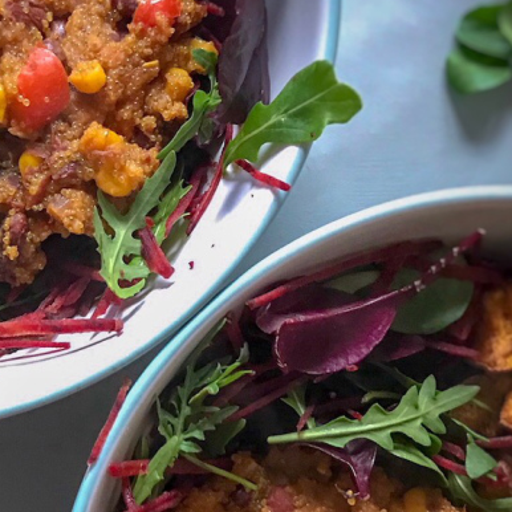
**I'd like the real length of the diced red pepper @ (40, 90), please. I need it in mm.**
21 millimetres

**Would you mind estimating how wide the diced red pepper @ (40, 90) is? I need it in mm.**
13 millimetres

